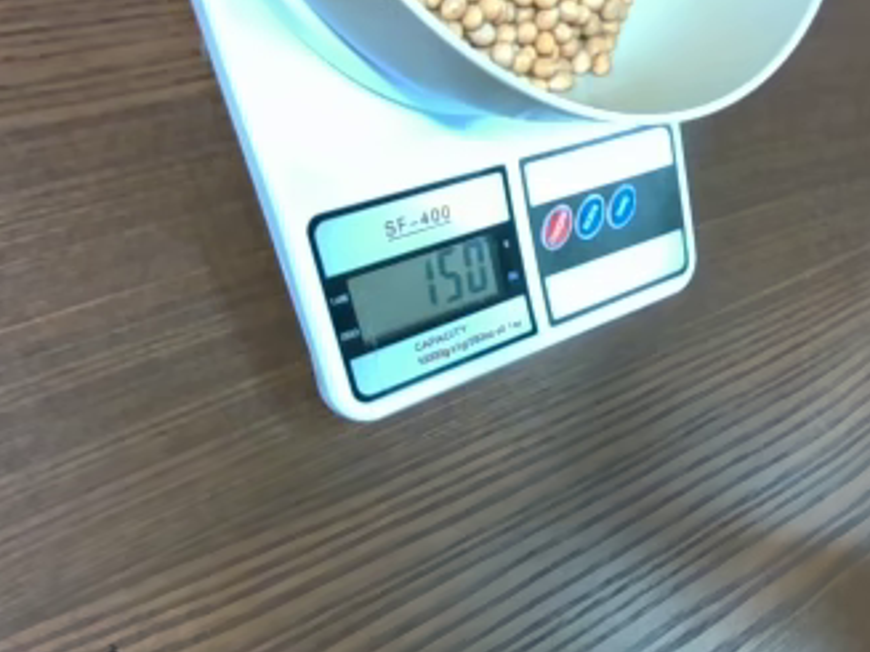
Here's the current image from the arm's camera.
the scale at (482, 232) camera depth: 10 inches
